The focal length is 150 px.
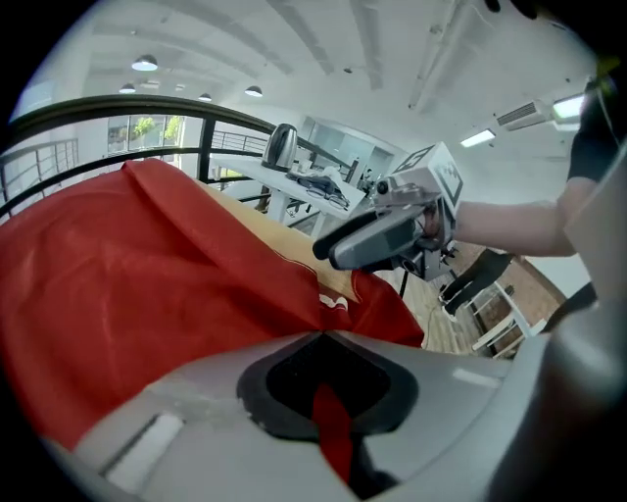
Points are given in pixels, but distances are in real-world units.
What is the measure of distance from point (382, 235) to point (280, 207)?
56.1cm

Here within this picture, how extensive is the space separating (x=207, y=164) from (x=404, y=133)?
492.0 cm

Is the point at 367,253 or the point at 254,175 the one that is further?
the point at 254,175

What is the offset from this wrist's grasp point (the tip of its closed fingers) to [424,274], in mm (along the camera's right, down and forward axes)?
(124, -30, 53)

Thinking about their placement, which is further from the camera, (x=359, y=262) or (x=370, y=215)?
(x=370, y=215)

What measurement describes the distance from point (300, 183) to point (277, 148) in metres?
0.23

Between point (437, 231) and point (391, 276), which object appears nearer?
point (437, 231)

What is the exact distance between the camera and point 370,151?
5.03 m

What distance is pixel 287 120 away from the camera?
13.244 feet

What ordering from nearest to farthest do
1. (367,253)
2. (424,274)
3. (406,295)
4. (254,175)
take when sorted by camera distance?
(367,253)
(424,274)
(254,175)
(406,295)

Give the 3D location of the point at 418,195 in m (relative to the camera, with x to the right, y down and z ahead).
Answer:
(0.103, -0.062, 0.131)

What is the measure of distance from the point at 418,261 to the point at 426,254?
0.041 ft

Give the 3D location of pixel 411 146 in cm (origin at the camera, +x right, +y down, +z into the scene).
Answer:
(263.8, -311.4, 325.5)

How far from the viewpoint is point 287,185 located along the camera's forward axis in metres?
0.47

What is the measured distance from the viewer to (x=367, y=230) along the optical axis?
12.5cm

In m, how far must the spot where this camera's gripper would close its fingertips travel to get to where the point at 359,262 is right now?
0.06

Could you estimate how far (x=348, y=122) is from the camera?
3.55m

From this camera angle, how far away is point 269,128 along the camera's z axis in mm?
828

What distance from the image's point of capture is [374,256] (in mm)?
124

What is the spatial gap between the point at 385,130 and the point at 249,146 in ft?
16.90

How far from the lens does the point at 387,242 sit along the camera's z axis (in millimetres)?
122

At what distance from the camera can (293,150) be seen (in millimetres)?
614

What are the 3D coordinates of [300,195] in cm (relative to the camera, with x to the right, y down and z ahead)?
(-5.9, -18.6, 43.8)

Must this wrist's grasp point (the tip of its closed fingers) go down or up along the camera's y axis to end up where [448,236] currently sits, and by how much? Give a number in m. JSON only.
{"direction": "up", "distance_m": 0.073}

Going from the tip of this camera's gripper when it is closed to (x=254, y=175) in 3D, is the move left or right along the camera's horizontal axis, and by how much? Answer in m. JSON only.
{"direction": "left", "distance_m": 0.232}

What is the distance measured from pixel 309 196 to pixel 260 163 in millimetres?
465

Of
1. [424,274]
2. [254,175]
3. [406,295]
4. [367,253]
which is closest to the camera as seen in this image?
[367,253]
